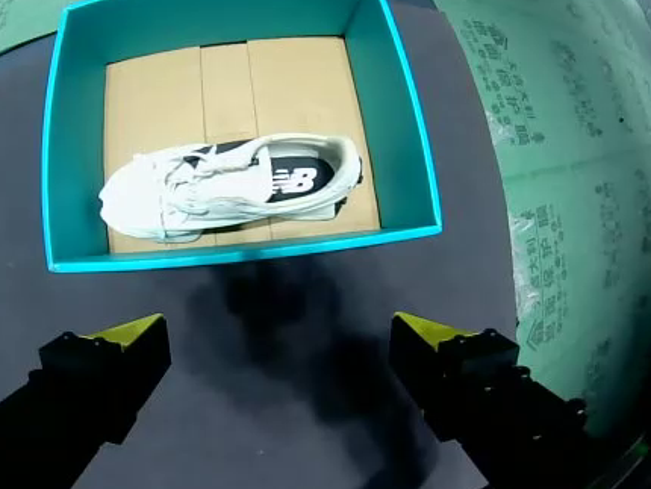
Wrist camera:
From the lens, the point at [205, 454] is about 0.372 m away.
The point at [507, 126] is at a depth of 1.425 m.
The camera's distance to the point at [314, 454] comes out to 0.408 m.
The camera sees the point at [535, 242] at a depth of 1.450 m.
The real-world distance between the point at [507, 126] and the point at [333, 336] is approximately 1.575 m.
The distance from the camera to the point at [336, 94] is 0.401 m.
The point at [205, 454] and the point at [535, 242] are 1.699 m apart.
